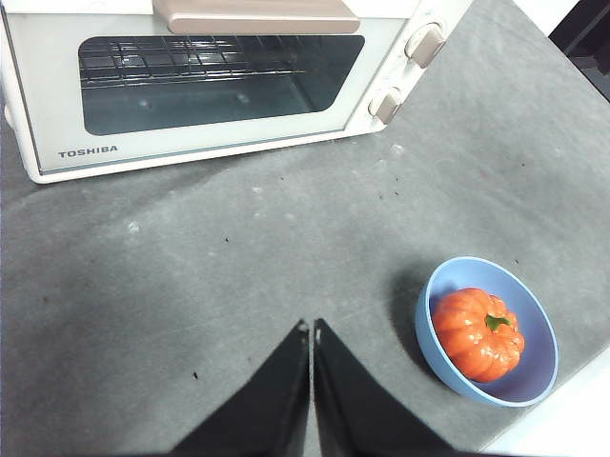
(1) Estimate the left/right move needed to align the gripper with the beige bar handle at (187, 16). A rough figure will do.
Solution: 0.07 meters to the left.
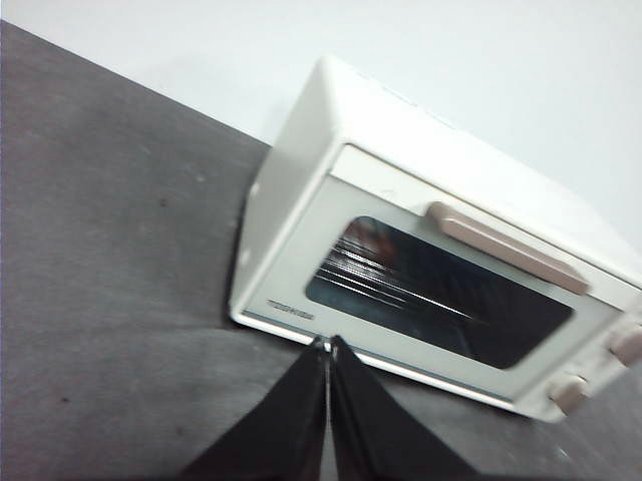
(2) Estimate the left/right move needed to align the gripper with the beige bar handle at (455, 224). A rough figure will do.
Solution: 0.08 meters to the right.
